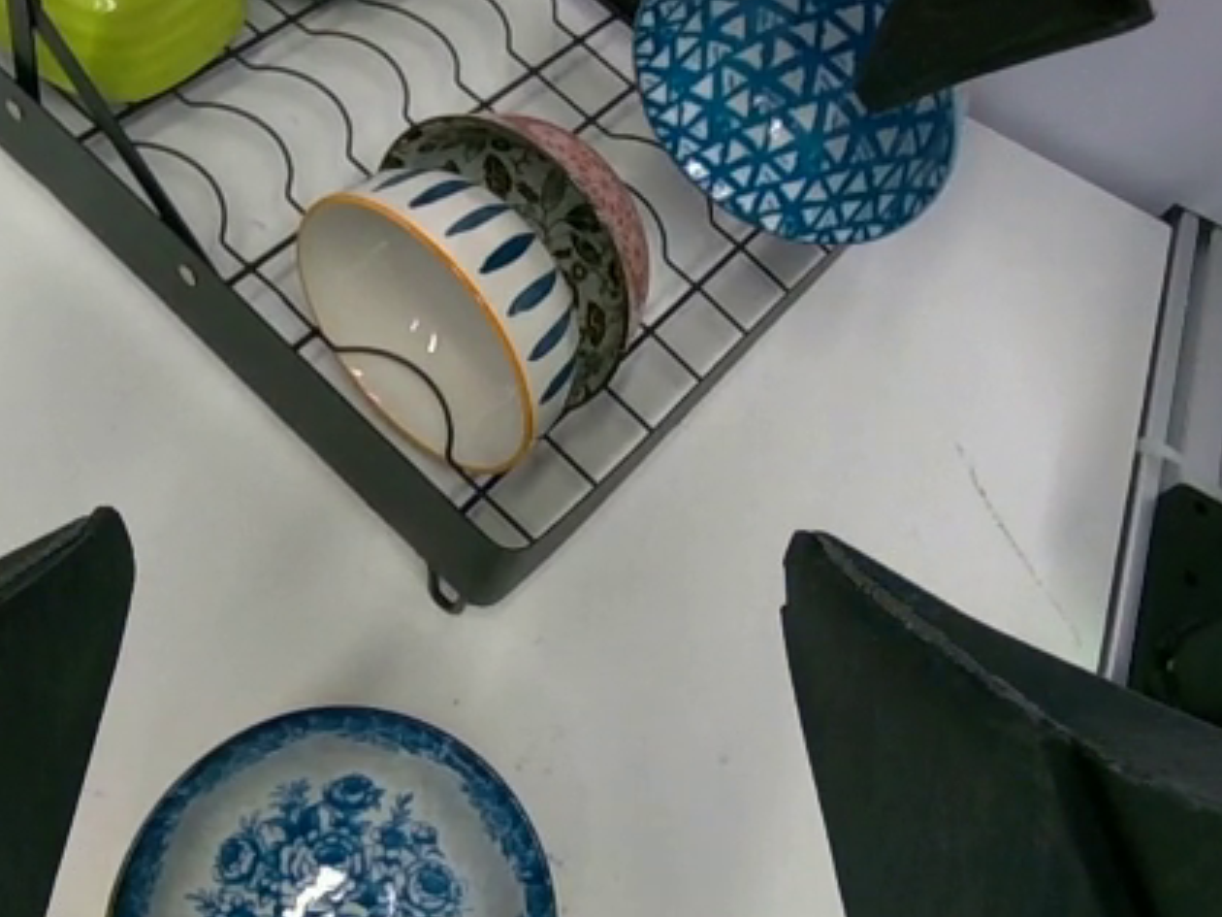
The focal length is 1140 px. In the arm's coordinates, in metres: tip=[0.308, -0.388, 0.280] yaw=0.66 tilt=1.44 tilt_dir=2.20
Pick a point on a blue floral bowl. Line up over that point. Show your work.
Blue floral bowl: at (333, 909)
Going straight down, the gripper lands at: (312, 866)
Gap right in the image: about 0.007 m
Gap up in the image: about -0.012 m
Image right, in the arm's axes = (cos(yaw), sin(yaw)) = (cos(0.66), sin(0.66)) = (0.790, 0.613)
Image up, in the arm's axes = (-sin(yaw), cos(yaw)) = (-0.613, 0.790)
Move = gap right * image right + gap up * image up = 0.007 * (0.790, 0.613) + (-0.012) * (-0.613, 0.790) = (0.013, -0.005) m
Target = tip + move = (0.308, -0.388) + (0.013, -0.005) = (0.321, -0.393) m
Distance to move = sqrt(0.013^2 + (-0.005)^2) = 0.014 m
Already lined up (within 0.02 m)? 0.014 < 0.02, so yes
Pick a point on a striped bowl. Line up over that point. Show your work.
Striped bowl: at (440, 336)
Going straight down, the gripper lands at: (312, 866)
Gap right in the image: about 0.027 m
Gap up in the image: about 0.185 m
Image right, in the arm's axes = (cos(yaw), sin(yaw)) = (cos(0.66), sin(0.66)) = (0.790, 0.613)
Image up, in the arm's axes = (-sin(yaw), cos(yaw)) = (-0.613, 0.790)
Move = gap right * image right + gap up * image up = 0.027 * (0.790, 0.613) + 0.185 * (-0.613, 0.790) = (-0.092, 0.163) m
Target = tip + move = (0.308, -0.388) + (-0.092, 0.163) = (0.216, -0.225) m
Distance to move = sqrt((-0.092)^2 + 0.163^2) = 0.187 m
Already lined up (within 0.02 m)? 0.187 >= 0.02, so no
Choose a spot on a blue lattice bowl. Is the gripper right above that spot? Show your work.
Blue lattice bowl: at (757, 21)
Going straight down, the gripper lands at: (312, 866)
Gap right in the image: about 0.108 m
Gap up in the image: about 0.240 m
Image right, in the arm's axes = (cos(yaw), sin(yaw)) = (cos(0.66), sin(0.66)) = (0.790, 0.613)
Image up, in the arm's axes = (-sin(yaw), cos(yaw)) = (-0.613, 0.790)
Move = gap right * image right + gap up * image up = 0.108 * (0.790, 0.613) + 0.240 * (-0.613, 0.790) = (-0.062, 0.256) m
Target = tip + move = (0.308, -0.388) + (-0.062, 0.256) = (0.246, -0.132) m
Distance to move = sqrt((-0.062)^2 + 0.256^2) = 0.263 m
Lined up (within 0.02 m)? 0.263 >= 0.02, so no
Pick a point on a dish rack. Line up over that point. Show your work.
Dish rack: at (196, 176)
Going straight down, the gripper lands at: (312, 866)
Gap right in the image: about -0.075 m
Gap up in the image: about 0.267 m
Image right, in the arm's axes = (cos(yaw), sin(yaw)) = (cos(0.66), sin(0.66)) = (0.790, 0.613)
Image up, in the arm's axes = (-sin(yaw), cos(yaw)) = (-0.613, 0.790)
Move = gap right * image right + gap up * image up = -0.075 * (0.790, 0.613) + 0.267 * (-0.613, 0.790) = (-0.223, 0.165) m
Target = tip + move = (0.308, -0.388) + (-0.223, 0.165) = (0.085, -0.223) m
Distance to move = sqrt((-0.223)^2 + 0.165^2) = 0.277 m
Already lined up (within 0.02 m)? 0.277 >= 0.02, so no
